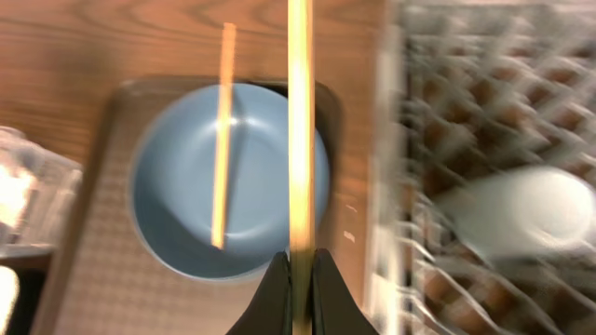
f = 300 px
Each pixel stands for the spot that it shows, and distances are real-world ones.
**Question:** how far away is the point at (113,45) from the point at (319,25)
A rough figure will do.
**Answer:** around 12 inches

**Question:** how far away is the point at (103,226) from the point at (347,50)
A rough figure will do.
**Answer:** around 14 inches

**Question:** how far away is the point at (36,273) from the point at (165,31)
A rough figure will do.
**Answer:** around 14 inches

**Question:** Estimate the depth separation of the point at (113,45) relative to the point at (462,60). A rough figure will do.
**Answer:** around 3 inches

**Question:** Camera distance of the point at (319,25)? A rough figure will do.
**Answer:** around 16 inches

**Question:** Which has the larger depth value, the point at (165,31) or the point at (36,273)?
**Answer:** the point at (165,31)

**Question:** Can you tell if the point at (347,50) is more than 30 inches away from the camera?
**Answer:** no

**Question:** Compute the depth of the point at (103,226) in camera coordinates. A rough figure will do.
**Answer:** around 14 inches

